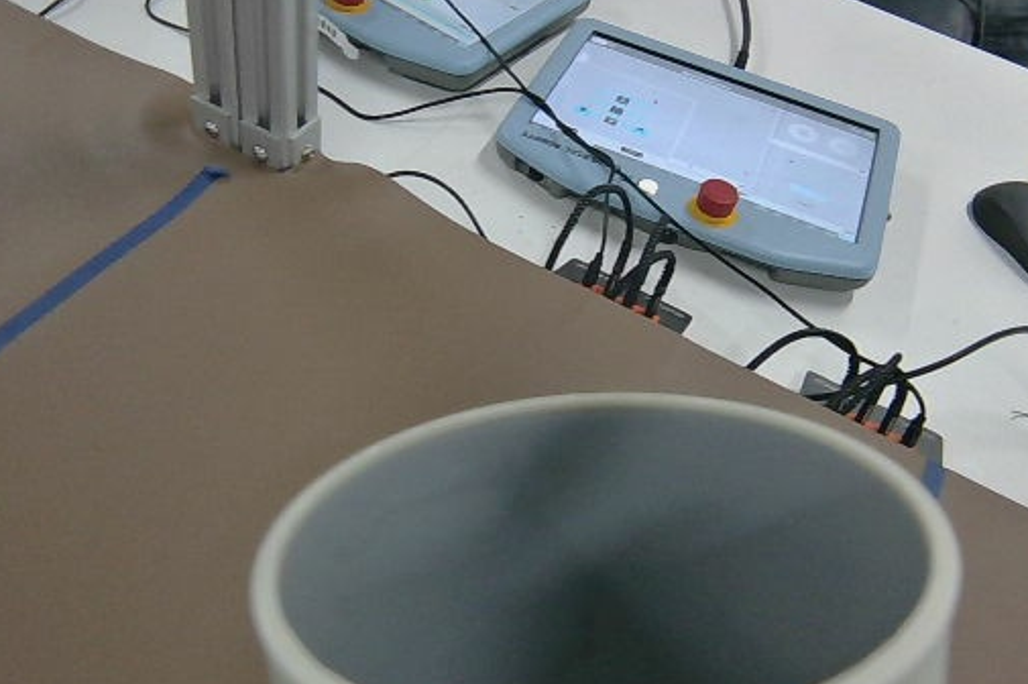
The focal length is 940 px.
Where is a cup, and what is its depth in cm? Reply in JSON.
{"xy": [577, 599], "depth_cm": 15.8}
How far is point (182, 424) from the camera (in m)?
0.410
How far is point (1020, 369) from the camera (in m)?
0.680
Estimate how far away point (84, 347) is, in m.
0.428
